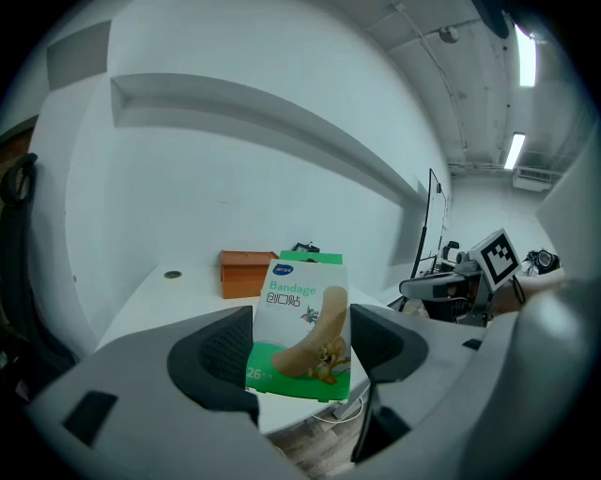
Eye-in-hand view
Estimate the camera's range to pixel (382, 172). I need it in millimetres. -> 1038
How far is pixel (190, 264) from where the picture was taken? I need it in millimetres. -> 563
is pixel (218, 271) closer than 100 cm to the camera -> yes
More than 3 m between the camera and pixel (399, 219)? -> no
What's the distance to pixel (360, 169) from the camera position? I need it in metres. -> 0.975
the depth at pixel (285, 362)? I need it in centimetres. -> 7.2
